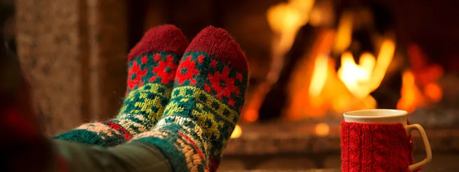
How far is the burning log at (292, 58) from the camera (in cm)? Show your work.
Endpoints: (310, 25), (265, 120)
Real size: about 33.8 cm
Apparent size = sqrt((310 - 265)^2 + (120 - 25)^2) = 105 px
Focal length: about 420 px
Distance from the camera = focal length * real size / apparent size = 420 * 33.8 / 105 = 135.2 cm
